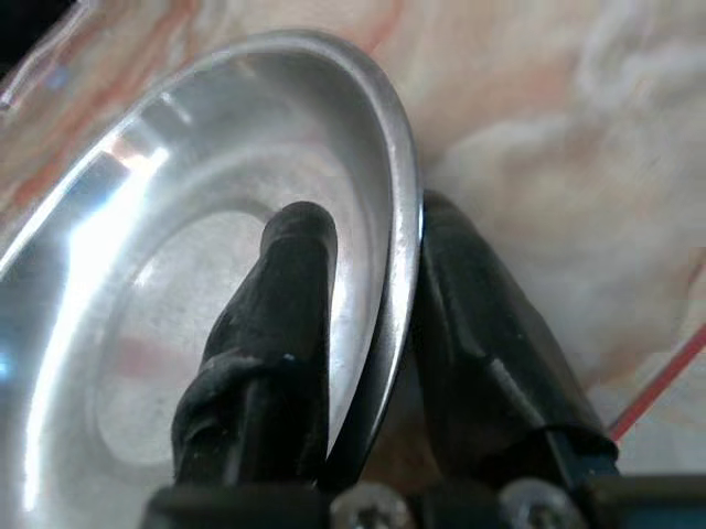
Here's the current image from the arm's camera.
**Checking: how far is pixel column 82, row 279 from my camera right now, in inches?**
Depth: 7.7 inches.

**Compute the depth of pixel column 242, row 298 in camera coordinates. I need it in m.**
The depth is 0.069 meters.

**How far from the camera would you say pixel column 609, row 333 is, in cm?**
Its depth is about 9.2 centimeters.

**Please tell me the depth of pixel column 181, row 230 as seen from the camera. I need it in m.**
About 0.184 meters from the camera.

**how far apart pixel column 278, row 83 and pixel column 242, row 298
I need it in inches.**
About 4.4 inches, straight-line.

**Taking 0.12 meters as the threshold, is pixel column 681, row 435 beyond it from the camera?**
nope

